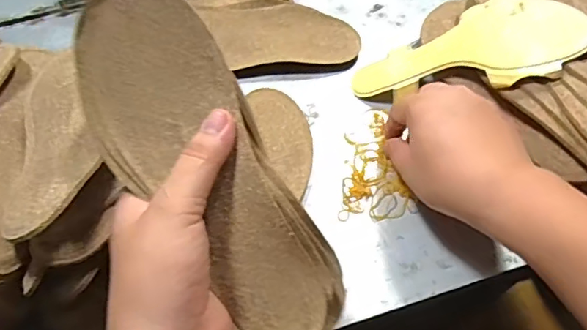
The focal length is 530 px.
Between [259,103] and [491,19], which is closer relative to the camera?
[491,19]

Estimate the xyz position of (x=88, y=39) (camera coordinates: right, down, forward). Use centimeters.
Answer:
(-13.1, -8.0, 33.1)

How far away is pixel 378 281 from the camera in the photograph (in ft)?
1.52

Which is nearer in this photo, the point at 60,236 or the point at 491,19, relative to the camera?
the point at 60,236

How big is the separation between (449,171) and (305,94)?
20.9cm

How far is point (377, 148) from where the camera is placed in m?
0.53

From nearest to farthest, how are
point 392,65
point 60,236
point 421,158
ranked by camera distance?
point 60,236, point 421,158, point 392,65

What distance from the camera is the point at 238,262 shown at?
328 mm

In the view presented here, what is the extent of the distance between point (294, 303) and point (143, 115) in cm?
15.2

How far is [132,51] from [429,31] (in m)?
0.34

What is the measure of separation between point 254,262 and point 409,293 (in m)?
0.18

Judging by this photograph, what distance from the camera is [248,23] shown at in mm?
579

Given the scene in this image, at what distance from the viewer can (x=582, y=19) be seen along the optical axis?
436 mm

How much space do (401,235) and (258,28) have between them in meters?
0.27

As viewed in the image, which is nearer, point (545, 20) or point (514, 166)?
point (514, 166)

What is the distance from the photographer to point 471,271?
0.47 meters

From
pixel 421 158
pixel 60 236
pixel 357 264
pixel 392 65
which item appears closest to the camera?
pixel 60 236

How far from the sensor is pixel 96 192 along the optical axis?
0.38 meters

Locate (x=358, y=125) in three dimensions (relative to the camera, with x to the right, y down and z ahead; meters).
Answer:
(0.067, -0.041, 0.542)

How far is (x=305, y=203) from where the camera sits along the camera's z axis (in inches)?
19.67

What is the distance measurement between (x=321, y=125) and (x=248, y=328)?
263 millimetres

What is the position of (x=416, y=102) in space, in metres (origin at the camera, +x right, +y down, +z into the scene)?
(0.100, -0.051, 0.430)

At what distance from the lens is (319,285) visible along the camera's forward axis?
1.046 ft
